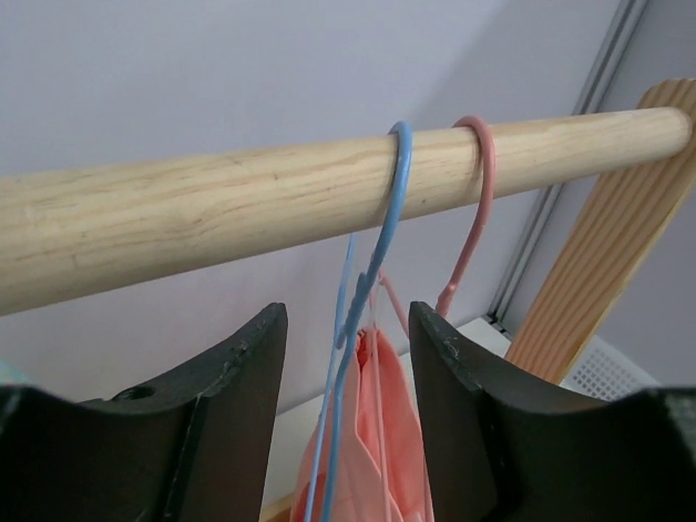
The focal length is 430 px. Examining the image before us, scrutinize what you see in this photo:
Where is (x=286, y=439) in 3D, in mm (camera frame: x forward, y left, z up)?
(640, 92, -269)

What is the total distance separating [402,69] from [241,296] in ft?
1.00

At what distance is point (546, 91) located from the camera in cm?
61.7

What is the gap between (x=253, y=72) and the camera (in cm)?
36.1

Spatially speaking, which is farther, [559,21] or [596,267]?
[559,21]

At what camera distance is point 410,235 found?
627mm

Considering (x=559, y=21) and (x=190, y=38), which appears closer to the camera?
(x=190, y=38)

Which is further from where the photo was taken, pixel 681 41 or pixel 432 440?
pixel 681 41

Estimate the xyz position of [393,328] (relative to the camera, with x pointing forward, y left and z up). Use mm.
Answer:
(768, -84, -122)

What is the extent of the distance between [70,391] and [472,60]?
56.8cm

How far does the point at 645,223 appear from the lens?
251mm

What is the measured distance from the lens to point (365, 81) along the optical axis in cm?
43.1

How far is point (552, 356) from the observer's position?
1.082 feet

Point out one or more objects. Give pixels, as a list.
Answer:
- pink hanger (488, 163)

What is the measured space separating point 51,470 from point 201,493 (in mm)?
35

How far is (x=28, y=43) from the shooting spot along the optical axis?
272 millimetres

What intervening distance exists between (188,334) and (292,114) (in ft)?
0.85

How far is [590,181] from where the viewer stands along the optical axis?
2.427 feet
